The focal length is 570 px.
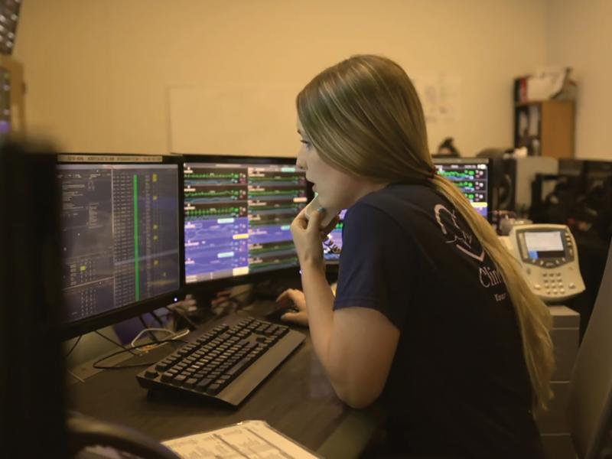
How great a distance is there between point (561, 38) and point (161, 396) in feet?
14.2

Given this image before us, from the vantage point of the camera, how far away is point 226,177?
1686 mm

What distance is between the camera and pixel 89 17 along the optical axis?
3.88 meters

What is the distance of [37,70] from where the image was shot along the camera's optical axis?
3.86 m

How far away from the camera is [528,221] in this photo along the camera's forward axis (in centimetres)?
255

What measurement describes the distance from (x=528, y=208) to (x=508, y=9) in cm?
203

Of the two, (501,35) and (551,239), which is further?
(501,35)

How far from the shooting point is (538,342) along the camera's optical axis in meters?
1.13

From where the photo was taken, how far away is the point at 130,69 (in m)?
3.98

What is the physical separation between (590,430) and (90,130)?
366 centimetres

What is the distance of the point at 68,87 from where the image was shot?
3916 mm

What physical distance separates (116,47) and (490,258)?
3547 mm

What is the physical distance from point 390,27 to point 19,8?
2511 mm

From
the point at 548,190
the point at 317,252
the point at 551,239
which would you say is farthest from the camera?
the point at 548,190

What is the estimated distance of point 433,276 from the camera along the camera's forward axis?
3.22 feet

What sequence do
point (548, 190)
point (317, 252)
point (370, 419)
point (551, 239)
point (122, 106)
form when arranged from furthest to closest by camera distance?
1. point (122, 106)
2. point (548, 190)
3. point (551, 239)
4. point (317, 252)
5. point (370, 419)

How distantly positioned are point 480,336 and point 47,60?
3765 mm

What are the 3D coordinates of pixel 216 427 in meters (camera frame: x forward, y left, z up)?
(0.96, 0.15, -0.33)

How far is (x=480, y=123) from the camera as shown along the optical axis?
4504 mm

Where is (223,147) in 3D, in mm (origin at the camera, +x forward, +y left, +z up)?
(4121, 592, 592)

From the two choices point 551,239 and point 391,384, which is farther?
point 551,239

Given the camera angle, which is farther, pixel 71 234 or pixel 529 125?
pixel 529 125

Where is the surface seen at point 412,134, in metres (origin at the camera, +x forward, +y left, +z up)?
(1.08, -0.20, 0.18)
